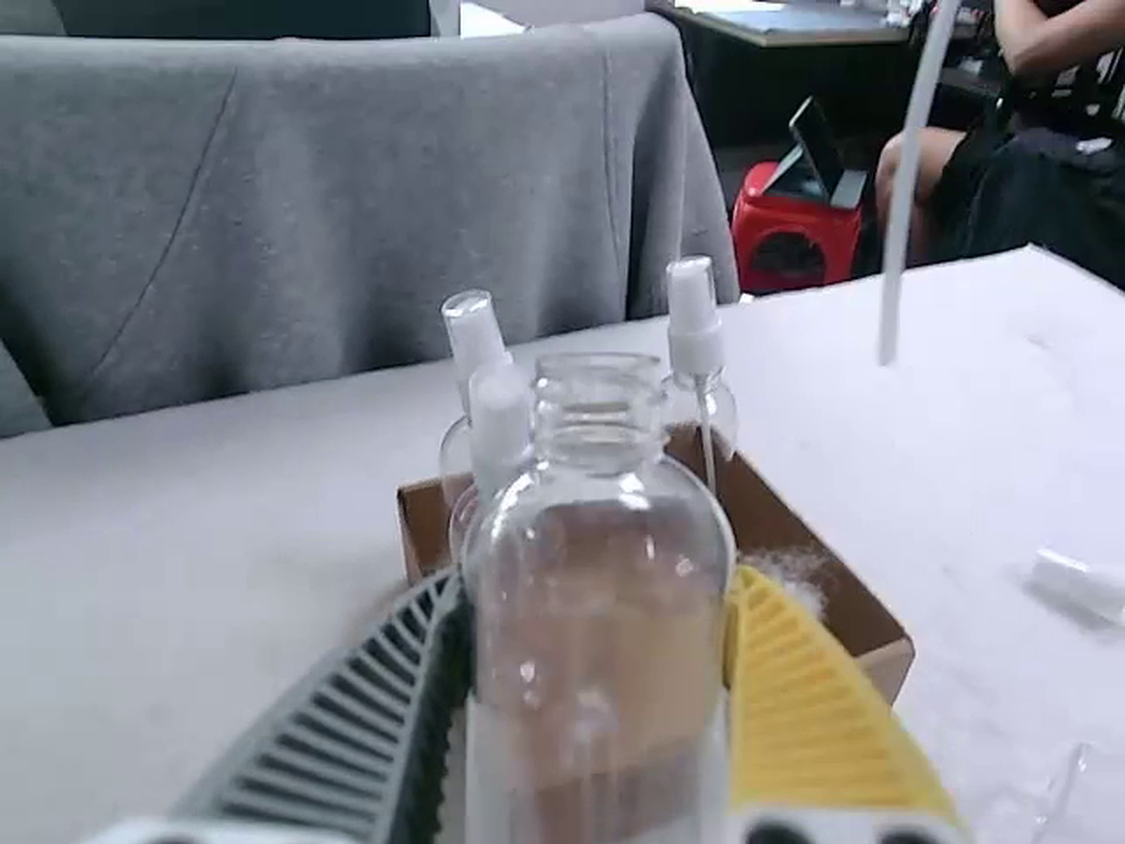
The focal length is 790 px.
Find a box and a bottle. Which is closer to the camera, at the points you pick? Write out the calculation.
Box: pixel (763, 523), depth: about 36.2 cm
Bottle: pixel (600, 558), depth: about 10.9 cm
Compare the depths: 10.9 < 36.2
Closer: bottle
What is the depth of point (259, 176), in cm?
43.4
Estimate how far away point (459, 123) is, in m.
0.462
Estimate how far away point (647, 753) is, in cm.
11.3
